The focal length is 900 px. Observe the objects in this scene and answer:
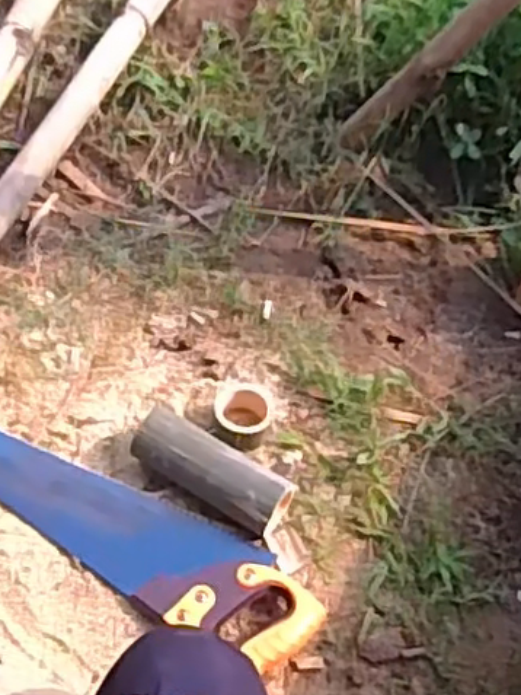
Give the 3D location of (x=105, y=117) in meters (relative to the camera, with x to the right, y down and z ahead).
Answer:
(-0.204, -0.291, 1.217)

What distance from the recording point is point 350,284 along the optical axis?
44.23 inches

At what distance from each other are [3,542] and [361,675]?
1.231ft

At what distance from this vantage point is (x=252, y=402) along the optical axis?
0.971 metres

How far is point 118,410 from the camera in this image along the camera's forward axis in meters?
0.986

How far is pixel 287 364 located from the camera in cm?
103.9

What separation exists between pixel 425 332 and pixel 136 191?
40.7 cm

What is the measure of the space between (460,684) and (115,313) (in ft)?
1.839

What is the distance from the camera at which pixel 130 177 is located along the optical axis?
1.191 meters

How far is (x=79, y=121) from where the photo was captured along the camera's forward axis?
45.14 inches

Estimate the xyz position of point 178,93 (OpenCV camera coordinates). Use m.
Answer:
(-0.112, -0.326, 1.246)

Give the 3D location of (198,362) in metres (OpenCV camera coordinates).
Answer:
(-0.072, 0.021, 1.036)

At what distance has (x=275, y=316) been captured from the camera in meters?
1.084

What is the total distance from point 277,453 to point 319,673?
24.1cm

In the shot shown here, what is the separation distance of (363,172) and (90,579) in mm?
630

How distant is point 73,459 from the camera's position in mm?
939

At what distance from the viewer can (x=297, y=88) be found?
1.242m
